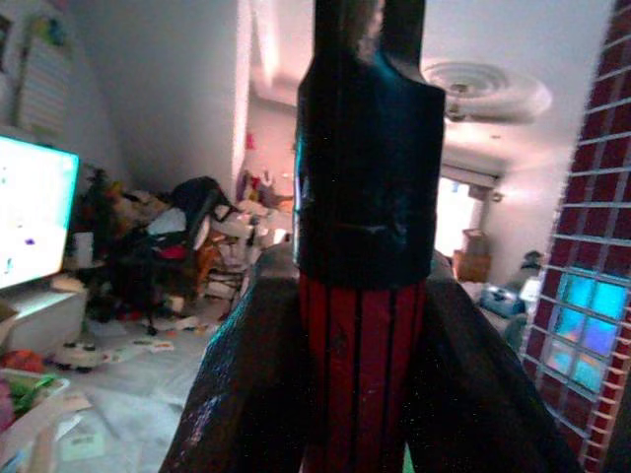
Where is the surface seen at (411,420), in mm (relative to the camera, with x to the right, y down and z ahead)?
(16, 31, 67)

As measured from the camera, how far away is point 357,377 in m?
0.063

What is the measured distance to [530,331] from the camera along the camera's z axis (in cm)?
61.9

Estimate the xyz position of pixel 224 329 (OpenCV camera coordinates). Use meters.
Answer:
(-0.015, 0.015, 0.063)

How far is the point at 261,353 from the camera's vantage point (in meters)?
0.057

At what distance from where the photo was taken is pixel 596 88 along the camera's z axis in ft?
2.075

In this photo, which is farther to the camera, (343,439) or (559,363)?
(559,363)

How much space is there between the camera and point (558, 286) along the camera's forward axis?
0.589 metres

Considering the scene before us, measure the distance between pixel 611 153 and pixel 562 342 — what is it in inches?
10.92

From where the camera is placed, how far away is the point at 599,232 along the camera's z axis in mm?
549

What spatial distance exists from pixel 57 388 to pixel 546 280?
1.037 m

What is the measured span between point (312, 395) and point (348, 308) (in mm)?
18

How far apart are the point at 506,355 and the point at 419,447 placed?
0.020 m

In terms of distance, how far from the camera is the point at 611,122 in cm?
58.2

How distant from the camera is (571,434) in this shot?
1.657 feet

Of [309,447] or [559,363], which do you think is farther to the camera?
[559,363]

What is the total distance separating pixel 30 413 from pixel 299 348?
1.043m

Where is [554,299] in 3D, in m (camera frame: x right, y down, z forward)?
(0.351, 0.095, 0.591)

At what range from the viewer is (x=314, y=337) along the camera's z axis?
64mm
